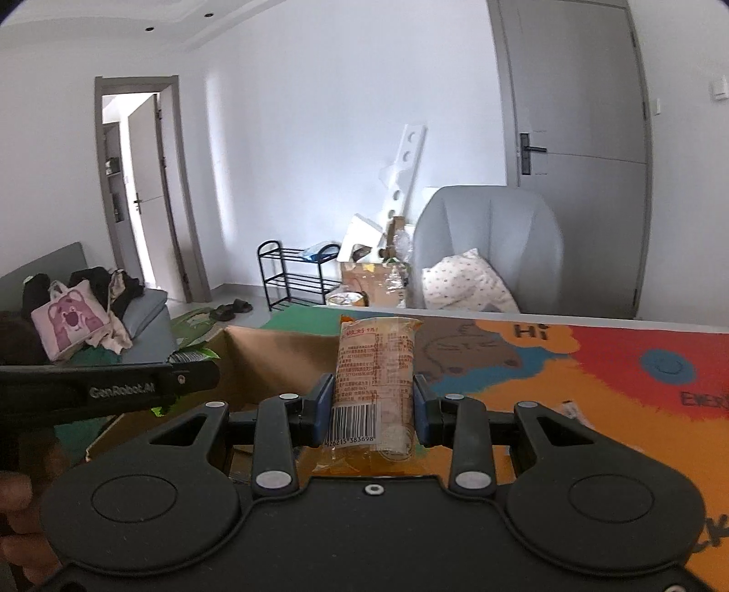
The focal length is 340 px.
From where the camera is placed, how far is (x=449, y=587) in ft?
0.11

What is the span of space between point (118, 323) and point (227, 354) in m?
1.41

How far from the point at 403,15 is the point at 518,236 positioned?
1592 millimetres

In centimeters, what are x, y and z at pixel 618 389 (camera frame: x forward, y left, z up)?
(31.4, -28.3, -10.5)

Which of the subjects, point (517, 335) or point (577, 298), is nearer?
point (517, 335)

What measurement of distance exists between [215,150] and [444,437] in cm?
289.6

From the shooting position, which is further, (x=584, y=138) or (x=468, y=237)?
(x=584, y=138)

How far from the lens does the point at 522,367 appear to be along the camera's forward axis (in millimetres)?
389

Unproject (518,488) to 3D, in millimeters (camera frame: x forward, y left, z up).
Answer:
(51, -26, -35)

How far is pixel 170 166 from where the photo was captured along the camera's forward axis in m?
2.30

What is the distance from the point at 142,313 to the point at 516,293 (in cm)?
158.1

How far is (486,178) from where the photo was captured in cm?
173.0

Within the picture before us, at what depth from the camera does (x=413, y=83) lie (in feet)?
5.41

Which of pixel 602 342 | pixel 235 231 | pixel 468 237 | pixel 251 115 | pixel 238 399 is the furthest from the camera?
pixel 235 231

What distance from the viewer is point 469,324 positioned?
1.667 feet

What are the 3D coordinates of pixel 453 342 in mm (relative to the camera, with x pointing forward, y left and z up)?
(464, -108, -59)

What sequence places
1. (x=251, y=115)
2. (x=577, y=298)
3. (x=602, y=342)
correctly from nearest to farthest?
(x=602, y=342) < (x=577, y=298) < (x=251, y=115)

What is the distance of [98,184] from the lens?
1652 millimetres

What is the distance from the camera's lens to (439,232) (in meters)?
1.04

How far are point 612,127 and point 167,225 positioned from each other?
10.867 feet

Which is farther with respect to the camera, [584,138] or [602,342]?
[584,138]

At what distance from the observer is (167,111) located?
210.3cm

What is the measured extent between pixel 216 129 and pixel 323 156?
42.27 inches
